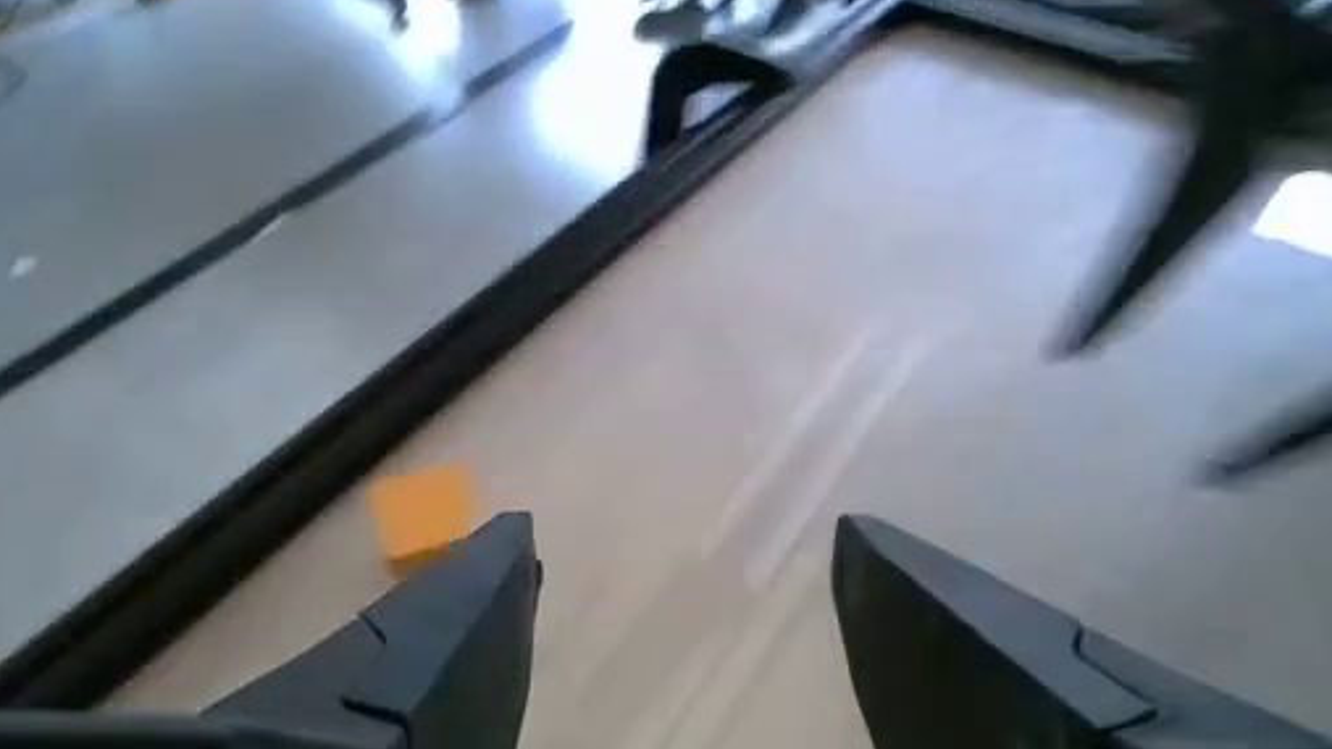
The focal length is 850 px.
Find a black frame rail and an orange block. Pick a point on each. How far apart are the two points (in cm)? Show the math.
Black frame rail: at (526, 300), depth ≈ 35.9 cm
Orange block: at (424, 513), depth ≈ 26.1 cm
Gap across the image ≈ 8.2 cm
Depth gap = 35.9 - 26.1 = 9.8 cm
Straight-line distance = √(gap across the image² + depth gap²) = √(8.2² + 9.8²) = 12.8 cm
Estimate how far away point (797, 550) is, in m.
0.29
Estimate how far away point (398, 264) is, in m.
1.81
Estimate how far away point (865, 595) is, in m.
0.09
